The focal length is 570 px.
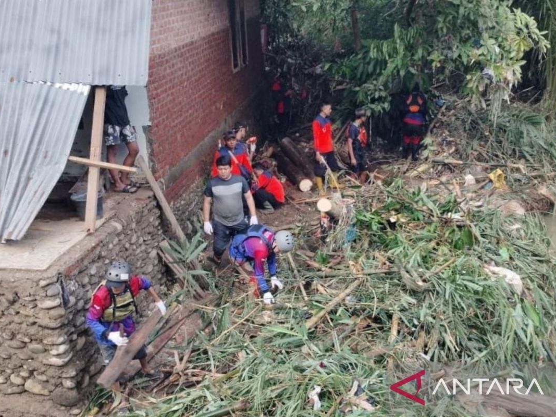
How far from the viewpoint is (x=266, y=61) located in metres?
14.0

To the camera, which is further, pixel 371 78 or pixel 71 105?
pixel 371 78

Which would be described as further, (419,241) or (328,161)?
(328,161)

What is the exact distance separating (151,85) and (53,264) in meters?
2.81

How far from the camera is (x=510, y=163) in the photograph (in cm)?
1053

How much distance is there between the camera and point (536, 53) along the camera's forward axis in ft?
40.5

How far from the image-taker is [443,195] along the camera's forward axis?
8.80 m

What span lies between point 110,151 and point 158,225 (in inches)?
43.4

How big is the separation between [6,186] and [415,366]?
441 centimetres

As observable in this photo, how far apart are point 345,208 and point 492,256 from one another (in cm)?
202

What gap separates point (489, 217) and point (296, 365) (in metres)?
4.13

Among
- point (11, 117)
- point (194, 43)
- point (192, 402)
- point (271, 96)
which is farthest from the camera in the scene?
point (271, 96)

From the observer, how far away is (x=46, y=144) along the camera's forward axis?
228 inches

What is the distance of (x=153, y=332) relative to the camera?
244 inches

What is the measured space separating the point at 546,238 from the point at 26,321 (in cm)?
723

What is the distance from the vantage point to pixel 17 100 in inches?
236

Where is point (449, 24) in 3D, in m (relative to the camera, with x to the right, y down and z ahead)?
(2.87, -3.06, 9.38)

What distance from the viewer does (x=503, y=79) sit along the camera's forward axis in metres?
9.22

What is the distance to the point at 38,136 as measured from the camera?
582 centimetres

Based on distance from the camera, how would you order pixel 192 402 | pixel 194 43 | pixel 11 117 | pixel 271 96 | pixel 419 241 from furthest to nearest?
pixel 271 96 > pixel 194 43 > pixel 419 241 > pixel 11 117 > pixel 192 402

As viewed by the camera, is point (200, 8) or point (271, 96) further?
point (271, 96)

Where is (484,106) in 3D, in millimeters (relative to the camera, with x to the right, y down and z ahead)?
(3644, -1804, 9900)

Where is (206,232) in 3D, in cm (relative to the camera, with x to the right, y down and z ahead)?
(-91, 31, 722)
